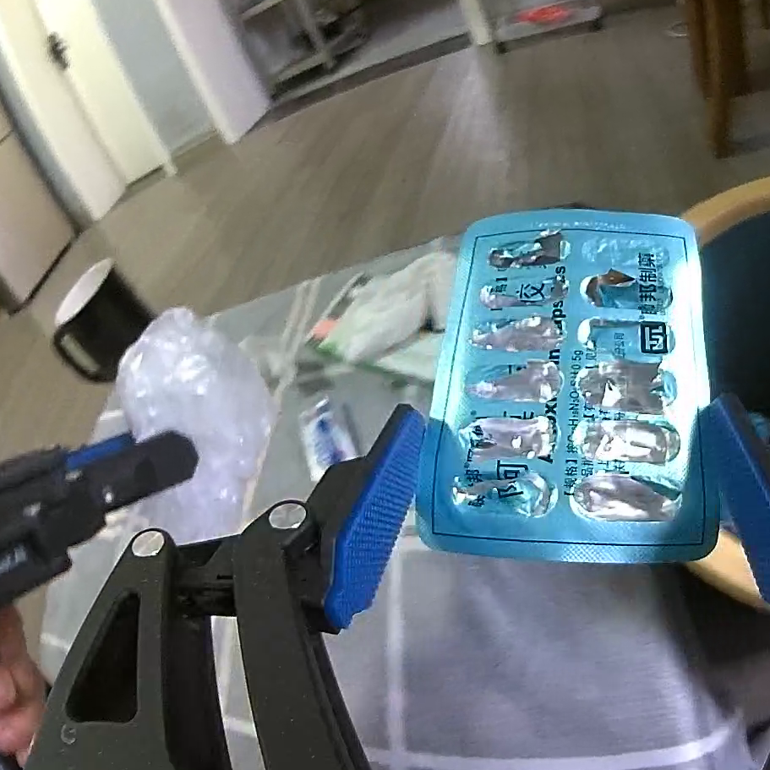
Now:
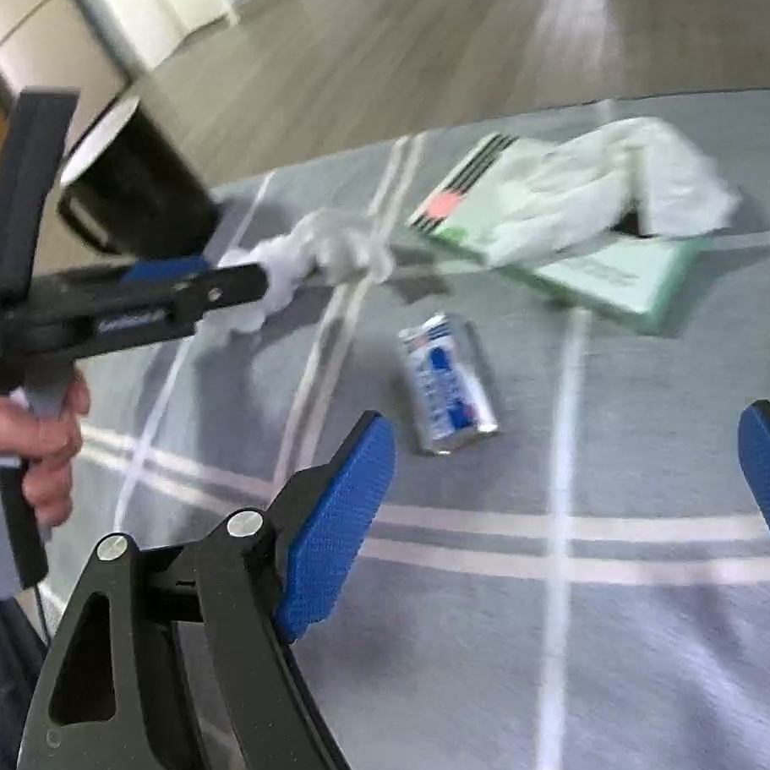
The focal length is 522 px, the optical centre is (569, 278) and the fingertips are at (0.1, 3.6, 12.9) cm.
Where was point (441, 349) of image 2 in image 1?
[325, 419]
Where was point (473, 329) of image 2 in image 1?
[347, 406]
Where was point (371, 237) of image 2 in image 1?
[283, 355]
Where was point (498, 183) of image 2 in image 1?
[355, 309]
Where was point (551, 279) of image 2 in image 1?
[387, 367]
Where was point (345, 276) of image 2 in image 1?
[269, 382]
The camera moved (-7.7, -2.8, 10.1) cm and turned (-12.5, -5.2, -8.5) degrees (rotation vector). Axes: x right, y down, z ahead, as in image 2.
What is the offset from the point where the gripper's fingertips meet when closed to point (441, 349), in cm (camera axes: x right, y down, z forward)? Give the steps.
Same point in image 1: (325, 419)
Lens distortion: too large to triangulate
Depth by eye ≈ 20.5 cm
Right of the camera ≈ -5.2 cm
Down from the camera ≈ 2.9 cm
From the fingertips = (right, down, depth) − fingertips = (-5.2, 2.9, 20.5) − (0.1, 3.6, 12.9) = (-5.3, -0.7, 7.6) cm
Would the fingertips close on that exact spot? no
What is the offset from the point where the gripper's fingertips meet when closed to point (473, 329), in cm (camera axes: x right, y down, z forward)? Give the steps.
Same point in image 1: (347, 406)
Lens distortion: too large to triangulate
Depth by eye ≈ 22.0 cm
Right of the camera = (x − centre x) × depth ÷ focal length = (473 − 569) × 22.0 ÷ 522 = -4.0 cm
Down from the camera = (y − centre y) × depth ÷ focal length = (329 − 278) × 22.0 ÷ 522 = 2.1 cm
From the fingertips = (right, down, depth) − fingertips = (-4.0, 2.1, 22.0) − (0.1, 3.6, 12.9) = (-4.1, -1.5, 9.1) cm
Would the fingertips close on that exact spot? no
